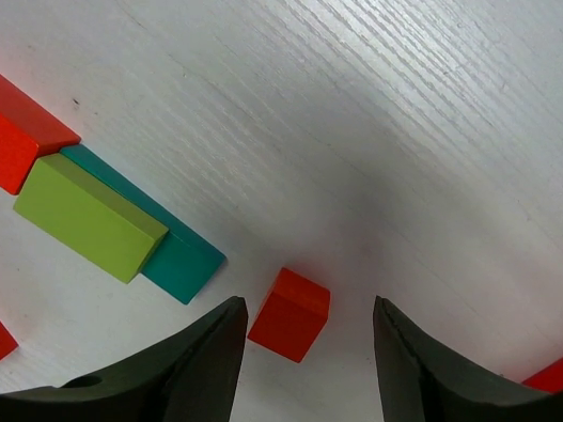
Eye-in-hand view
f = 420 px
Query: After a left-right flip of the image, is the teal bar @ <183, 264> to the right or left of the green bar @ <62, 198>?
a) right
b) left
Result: b
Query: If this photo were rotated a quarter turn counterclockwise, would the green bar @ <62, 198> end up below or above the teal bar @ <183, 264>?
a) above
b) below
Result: b
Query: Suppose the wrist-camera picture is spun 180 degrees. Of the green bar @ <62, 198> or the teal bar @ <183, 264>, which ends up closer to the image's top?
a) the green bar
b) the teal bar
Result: b
